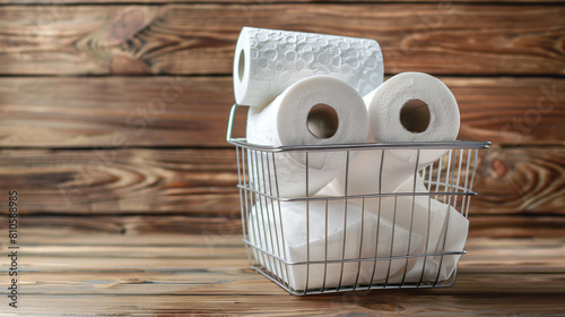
<question>What is the depth value of the stack of toilet paper at (333, 116)?</question>
<answer>Around 0.98 m</answer>
<question>What is the depth value of the cardboard tube core at (415, 116)?</question>
<answer>Around 1.00 m</answer>
<question>What's the range from the camera to the wire shopping basket at (356, 213)?</question>
<answer>Around 1.01 m</answer>
<question>Estimate how far the stack of toilet paper at (333, 116) lies from the wire shopping basket at (356, 213) in the physical scene.</question>
<answer>Around 0.12 m</answer>
